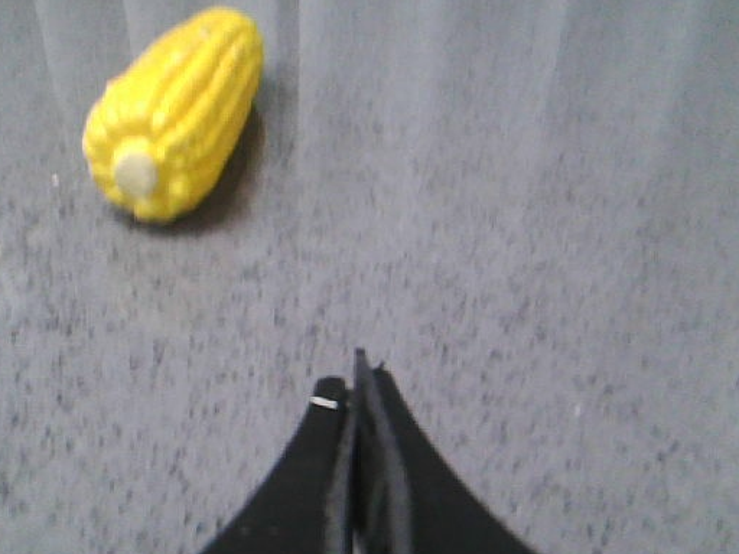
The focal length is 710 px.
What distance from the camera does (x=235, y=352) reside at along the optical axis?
213mm

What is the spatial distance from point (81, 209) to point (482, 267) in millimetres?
154

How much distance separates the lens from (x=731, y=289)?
0.255 metres

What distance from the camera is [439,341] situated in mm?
223

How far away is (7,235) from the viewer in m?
0.255

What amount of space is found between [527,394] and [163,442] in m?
0.101

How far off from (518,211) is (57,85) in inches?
9.90

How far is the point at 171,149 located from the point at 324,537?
0.191m

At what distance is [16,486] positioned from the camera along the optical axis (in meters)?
0.171

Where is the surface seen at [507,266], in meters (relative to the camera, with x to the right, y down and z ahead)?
(0.050, -0.004, 0.258)

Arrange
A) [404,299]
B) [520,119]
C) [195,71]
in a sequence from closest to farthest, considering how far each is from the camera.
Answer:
1. [404,299]
2. [195,71]
3. [520,119]

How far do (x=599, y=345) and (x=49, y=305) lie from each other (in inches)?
6.83

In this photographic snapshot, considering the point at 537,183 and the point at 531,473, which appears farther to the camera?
the point at 537,183

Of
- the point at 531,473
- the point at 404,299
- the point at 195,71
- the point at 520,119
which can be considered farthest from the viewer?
the point at 520,119

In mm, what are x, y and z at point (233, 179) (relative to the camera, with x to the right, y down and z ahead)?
(-58, -41, 299)

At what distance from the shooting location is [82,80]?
1.244 ft

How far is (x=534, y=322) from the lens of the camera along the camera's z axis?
233 mm

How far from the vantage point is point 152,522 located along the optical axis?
166 mm

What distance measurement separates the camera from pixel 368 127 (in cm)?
34.9

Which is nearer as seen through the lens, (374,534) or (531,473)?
(374,534)

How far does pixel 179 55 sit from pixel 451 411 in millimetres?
173

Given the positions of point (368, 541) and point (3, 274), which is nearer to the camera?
point (368, 541)

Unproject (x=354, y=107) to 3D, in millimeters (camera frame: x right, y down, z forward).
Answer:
(-8, -89, 370)
